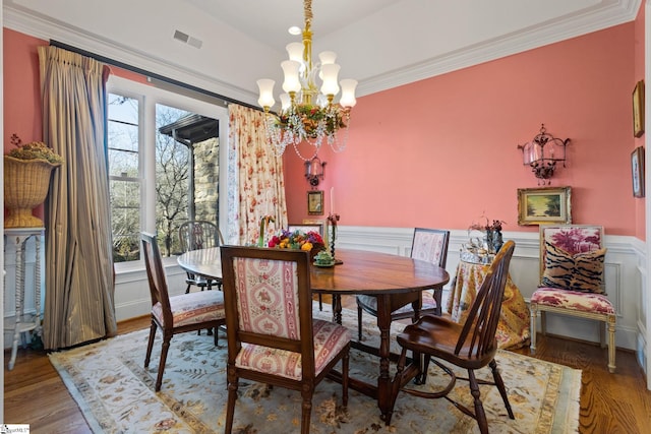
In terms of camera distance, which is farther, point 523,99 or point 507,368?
point 523,99

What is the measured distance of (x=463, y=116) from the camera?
343 cm

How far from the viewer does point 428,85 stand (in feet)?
12.1

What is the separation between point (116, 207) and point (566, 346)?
438 cm

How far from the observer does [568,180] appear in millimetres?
2869

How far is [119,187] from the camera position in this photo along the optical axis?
328cm

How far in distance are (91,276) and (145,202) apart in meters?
0.96

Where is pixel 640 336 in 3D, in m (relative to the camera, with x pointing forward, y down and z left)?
(2.45, 0.93, -2.43)

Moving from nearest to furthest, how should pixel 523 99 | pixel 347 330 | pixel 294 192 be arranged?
pixel 347 330 < pixel 523 99 < pixel 294 192

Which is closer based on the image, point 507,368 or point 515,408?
point 515,408

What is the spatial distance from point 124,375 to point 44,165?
1.69 m

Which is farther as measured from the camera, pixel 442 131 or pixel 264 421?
pixel 442 131

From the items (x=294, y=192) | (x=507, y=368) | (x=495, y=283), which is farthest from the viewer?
(x=294, y=192)

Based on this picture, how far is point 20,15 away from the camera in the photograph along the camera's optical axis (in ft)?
8.35

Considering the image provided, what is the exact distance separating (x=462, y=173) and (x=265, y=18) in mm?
2800

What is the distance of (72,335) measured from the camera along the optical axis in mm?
2604

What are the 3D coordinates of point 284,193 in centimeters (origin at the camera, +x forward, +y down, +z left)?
(482, -36, 63)

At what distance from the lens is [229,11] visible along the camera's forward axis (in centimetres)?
345

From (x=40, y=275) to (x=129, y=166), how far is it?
4.29ft

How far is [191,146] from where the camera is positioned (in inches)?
155

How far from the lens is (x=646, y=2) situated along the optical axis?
208 cm

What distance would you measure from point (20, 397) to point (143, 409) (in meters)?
0.81

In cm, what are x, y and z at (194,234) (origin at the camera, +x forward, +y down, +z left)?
(334, 18, 138)
